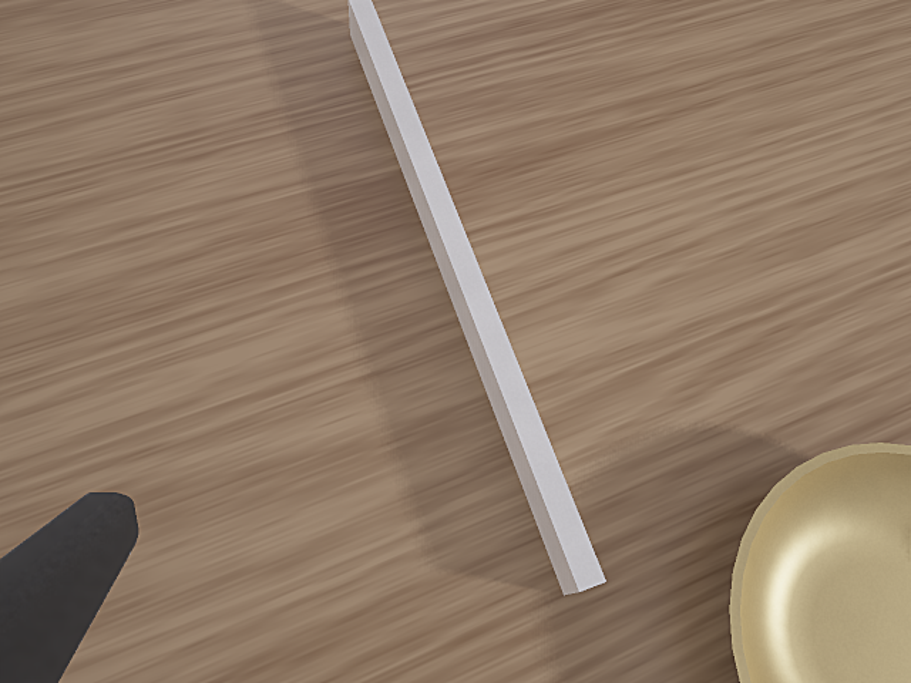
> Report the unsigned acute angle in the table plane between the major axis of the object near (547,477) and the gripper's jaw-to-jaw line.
70 degrees.
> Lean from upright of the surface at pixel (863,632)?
90 degrees.
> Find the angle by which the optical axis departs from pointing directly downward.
23 degrees.
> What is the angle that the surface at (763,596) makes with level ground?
35 degrees.
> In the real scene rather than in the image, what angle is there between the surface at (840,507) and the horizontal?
33 degrees.
